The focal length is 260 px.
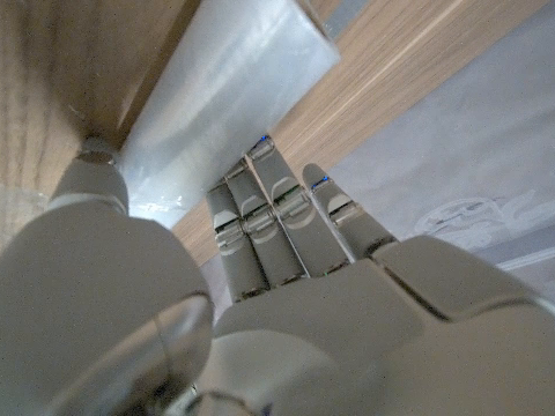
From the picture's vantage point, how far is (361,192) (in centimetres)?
41.6

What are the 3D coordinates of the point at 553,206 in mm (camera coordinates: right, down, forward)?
(291, -1, 296)

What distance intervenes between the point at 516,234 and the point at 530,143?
93 mm

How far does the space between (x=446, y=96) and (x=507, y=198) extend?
0.494 feet

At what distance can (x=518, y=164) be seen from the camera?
313 millimetres

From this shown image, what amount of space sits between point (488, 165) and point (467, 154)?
25mm

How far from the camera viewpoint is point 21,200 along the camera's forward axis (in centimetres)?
9.2

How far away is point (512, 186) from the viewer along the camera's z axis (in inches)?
12.41

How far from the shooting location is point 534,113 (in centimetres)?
30.8

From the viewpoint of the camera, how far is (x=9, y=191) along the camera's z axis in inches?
3.38

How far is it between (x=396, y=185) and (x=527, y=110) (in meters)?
0.149

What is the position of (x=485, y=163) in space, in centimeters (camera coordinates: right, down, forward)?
(24.7, -4.9, 33.0)

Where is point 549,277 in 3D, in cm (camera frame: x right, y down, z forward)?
(28.8, 6.9, 29.4)

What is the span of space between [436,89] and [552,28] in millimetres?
111

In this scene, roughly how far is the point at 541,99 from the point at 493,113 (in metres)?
0.039

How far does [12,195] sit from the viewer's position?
0.088 metres

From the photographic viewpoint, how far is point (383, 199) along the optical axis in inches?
15.66

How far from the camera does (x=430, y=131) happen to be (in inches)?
13.08
